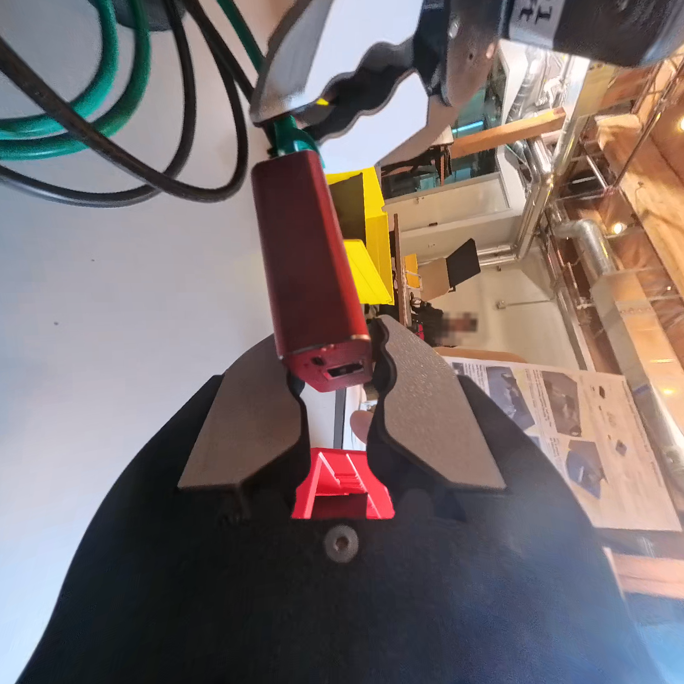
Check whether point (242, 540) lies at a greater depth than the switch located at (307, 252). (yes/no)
no
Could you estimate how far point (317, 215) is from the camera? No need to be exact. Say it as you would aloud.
eighty-one millimetres
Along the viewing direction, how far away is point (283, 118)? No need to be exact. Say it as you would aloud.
one hundred twelve millimetres
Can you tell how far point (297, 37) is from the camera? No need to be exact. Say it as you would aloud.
ninety-nine millimetres
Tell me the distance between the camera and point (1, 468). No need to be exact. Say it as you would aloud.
one hundred fifteen millimetres
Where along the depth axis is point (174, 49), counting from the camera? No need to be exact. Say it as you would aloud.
two hundred twenty-two millimetres
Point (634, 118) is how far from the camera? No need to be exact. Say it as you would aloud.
three thousand three hundred ninety-six millimetres
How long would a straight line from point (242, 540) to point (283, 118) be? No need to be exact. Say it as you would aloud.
one hundred thirty-seven millimetres
